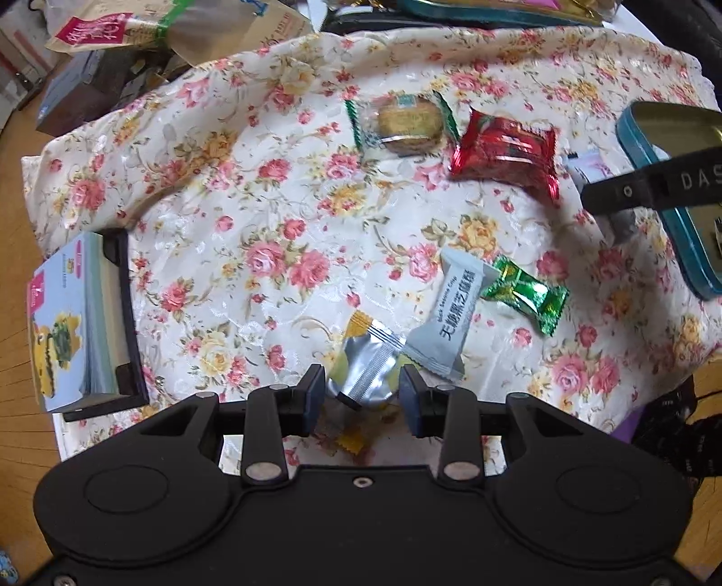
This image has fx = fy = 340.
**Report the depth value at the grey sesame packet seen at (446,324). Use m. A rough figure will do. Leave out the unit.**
0.19

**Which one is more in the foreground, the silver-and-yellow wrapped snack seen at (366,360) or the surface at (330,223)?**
silver-and-yellow wrapped snack seen at (366,360)

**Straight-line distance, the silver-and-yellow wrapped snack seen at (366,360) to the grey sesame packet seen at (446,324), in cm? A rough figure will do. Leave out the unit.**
5

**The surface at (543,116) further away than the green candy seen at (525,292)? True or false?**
True

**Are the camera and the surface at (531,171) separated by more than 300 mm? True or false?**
False

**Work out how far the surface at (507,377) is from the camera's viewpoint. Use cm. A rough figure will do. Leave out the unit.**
19

